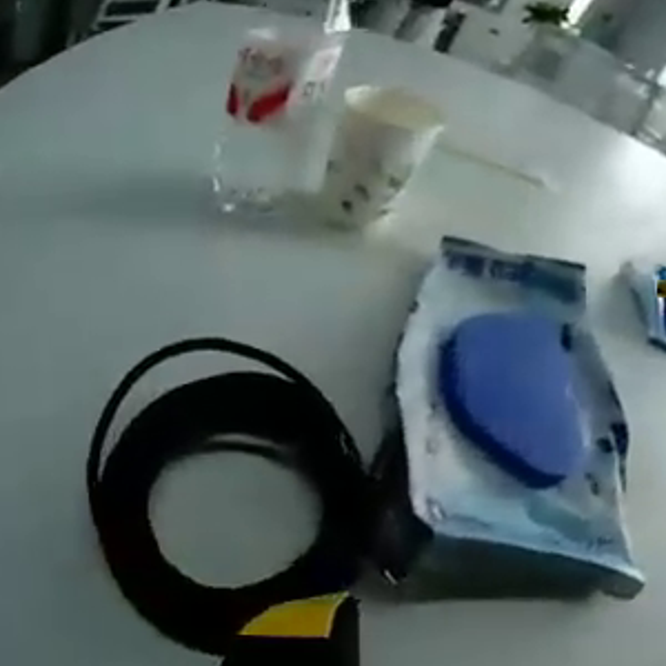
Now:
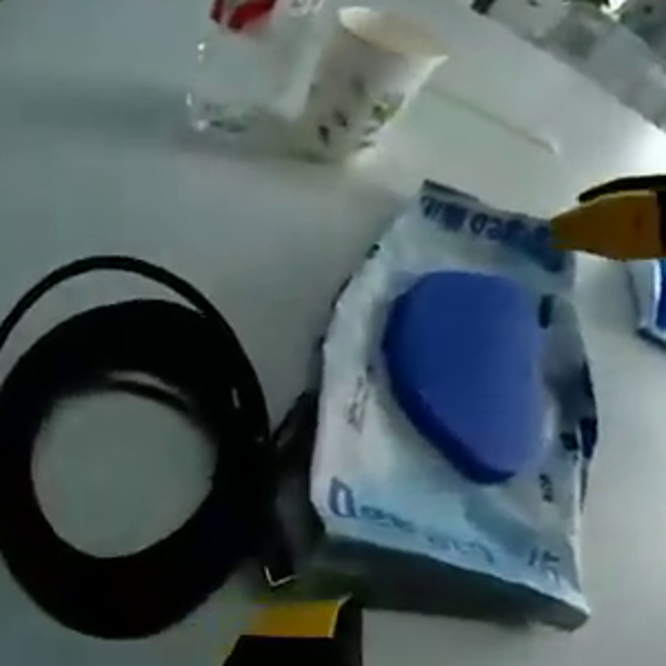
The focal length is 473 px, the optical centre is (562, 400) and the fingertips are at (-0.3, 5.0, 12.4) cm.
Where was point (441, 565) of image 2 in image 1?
[523, 551]
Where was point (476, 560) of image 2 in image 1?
[547, 546]
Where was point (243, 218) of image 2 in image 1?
[293, 290]
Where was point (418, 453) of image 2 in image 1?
[485, 469]
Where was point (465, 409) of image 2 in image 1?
[516, 429]
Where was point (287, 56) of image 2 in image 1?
[303, 140]
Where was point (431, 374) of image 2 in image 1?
[484, 404]
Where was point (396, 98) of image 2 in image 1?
[407, 168]
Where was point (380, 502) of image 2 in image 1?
[465, 510]
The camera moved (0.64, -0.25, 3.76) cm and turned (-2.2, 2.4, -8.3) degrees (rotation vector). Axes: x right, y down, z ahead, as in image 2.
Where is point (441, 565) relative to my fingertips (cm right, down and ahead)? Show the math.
In image 1: (523, 551)
Lens distortion: too large to triangulate
Estimated depth ~ 12.6 cm
Right of the camera ~ -3.4 cm
Down from the camera ~ 4.7 cm
Offset = (right, down, depth) - fingertips = (-3.4, 4.7, 12.6) - (-0.3, 5.0, 12.4) = (-3.1, -0.3, 0.2) cm
Is that point where the fingertips would close? maybe
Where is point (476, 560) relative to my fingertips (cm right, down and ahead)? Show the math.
In image 1: (547, 546)
Lens distortion: too large to triangulate
Estimated depth ~ 13.7 cm
Right of the camera ~ -2.6 cm
Down from the camera ~ 4.9 cm
Offset = (right, down, depth) - fingertips = (-2.6, 4.9, 13.7) - (-0.3, 5.0, 12.4) = (-2.3, -0.1, 1.3) cm
Is that point where the fingertips would close? maybe
